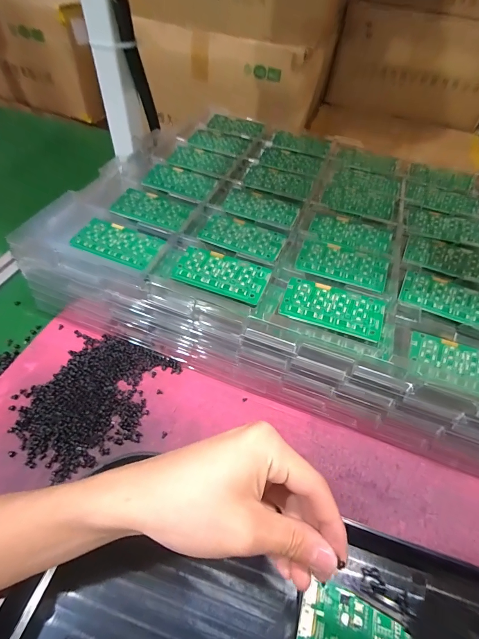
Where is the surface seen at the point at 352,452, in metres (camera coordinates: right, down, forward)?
(0.112, 0.132, 0.328)

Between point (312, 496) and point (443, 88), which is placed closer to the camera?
point (312, 496)

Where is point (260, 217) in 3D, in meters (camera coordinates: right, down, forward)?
(0.025, -0.126, 0.406)

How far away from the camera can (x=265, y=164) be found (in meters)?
0.49

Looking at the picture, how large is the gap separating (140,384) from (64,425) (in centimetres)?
7.9

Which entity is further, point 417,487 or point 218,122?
point 218,122

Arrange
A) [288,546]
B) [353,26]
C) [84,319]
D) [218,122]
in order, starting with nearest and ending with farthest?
[288,546] → [84,319] → [218,122] → [353,26]

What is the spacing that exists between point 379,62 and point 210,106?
2.114 feet

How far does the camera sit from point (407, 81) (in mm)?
1101

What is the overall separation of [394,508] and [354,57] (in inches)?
52.22

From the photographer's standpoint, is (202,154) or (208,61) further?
(208,61)

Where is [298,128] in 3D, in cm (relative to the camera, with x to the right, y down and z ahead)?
(16.1, -52.5, 90.6)

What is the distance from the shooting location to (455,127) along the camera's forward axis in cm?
114.4

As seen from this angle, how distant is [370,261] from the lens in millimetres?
360

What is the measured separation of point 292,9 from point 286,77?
120 mm

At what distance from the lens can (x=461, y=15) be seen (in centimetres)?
100.7

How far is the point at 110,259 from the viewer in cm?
33.5

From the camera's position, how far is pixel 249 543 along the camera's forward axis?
0.559 feet

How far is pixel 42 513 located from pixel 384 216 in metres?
0.46

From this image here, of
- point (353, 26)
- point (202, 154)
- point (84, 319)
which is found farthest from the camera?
point (353, 26)

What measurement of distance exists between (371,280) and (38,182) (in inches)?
43.89

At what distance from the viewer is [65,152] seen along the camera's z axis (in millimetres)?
1026

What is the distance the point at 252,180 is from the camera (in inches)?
18.10
